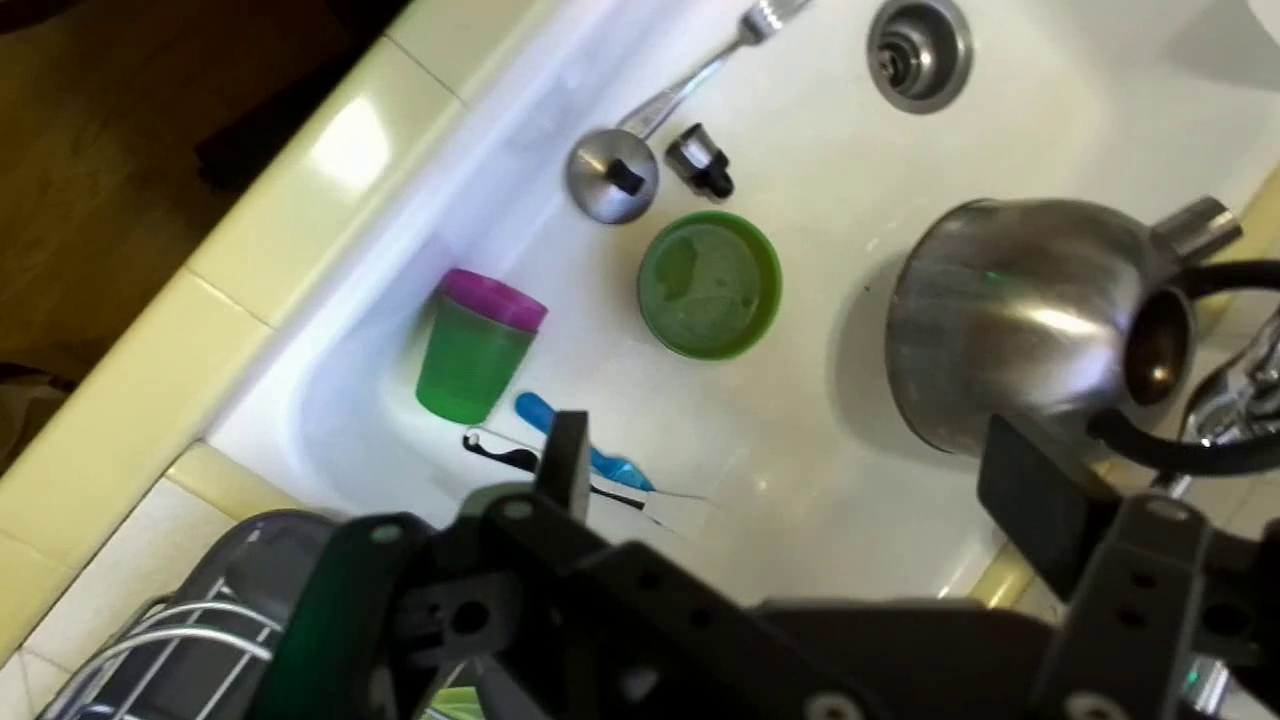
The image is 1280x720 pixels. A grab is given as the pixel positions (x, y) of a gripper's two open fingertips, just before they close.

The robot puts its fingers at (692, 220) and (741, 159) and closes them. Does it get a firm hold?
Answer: No

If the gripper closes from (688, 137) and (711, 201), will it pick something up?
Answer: No

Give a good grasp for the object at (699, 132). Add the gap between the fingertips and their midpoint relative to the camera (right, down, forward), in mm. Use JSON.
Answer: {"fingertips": [[665, 190], [719, 133]], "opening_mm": 68, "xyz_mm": [39, -167, 606]}

